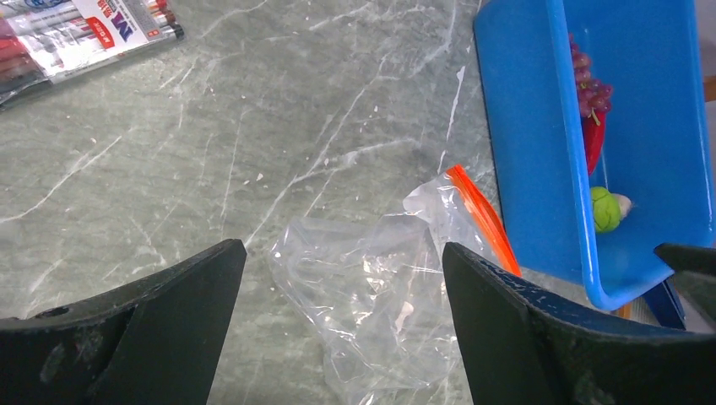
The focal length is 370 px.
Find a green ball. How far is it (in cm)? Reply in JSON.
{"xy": [604, 204], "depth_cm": 48.1}
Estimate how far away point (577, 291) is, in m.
0.547
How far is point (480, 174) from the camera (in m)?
0.458
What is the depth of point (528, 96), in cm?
39.4
